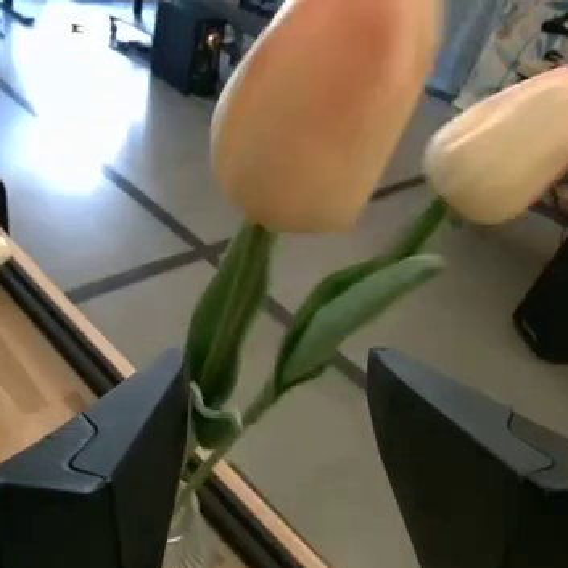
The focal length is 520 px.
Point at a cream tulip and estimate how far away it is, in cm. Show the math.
Pixel: (507, 147)
Edges: (483, 100), (559, 176)
Span in pixels = √((559 - 483)² + (176 - 100)²) = 107 px
True span ≈ 2.9 cm
Depth = focal length × true span / span in pixels = 520 × 2.9 / 107 = 14.1 cm
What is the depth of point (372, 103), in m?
0.090
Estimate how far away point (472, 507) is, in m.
0.069
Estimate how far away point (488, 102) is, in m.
0.143
